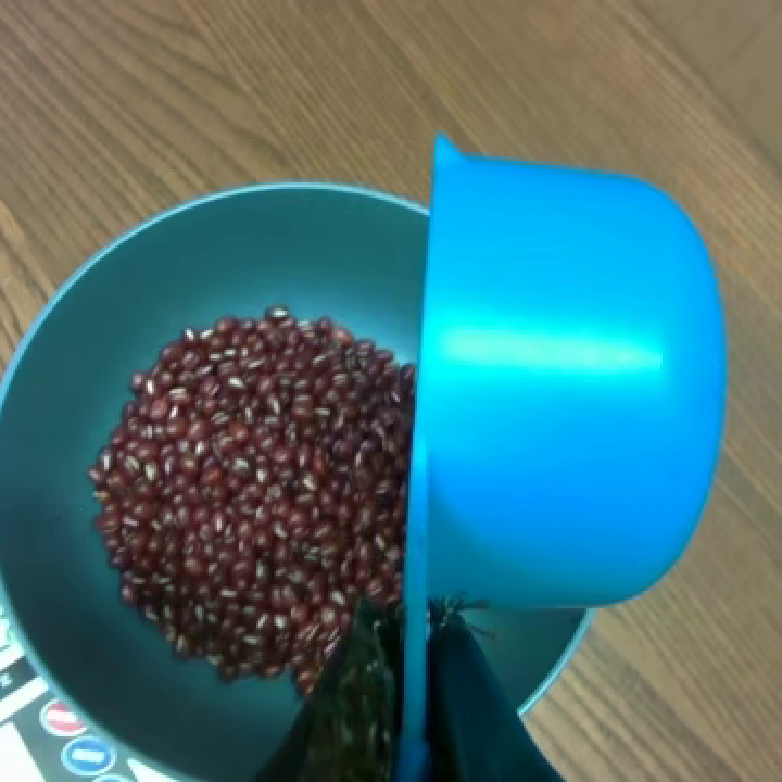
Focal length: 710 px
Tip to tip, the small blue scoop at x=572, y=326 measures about 7.1 cm.
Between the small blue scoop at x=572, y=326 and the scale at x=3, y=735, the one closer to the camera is the small blue scoop.
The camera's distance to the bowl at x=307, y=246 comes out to 23.2 cm.
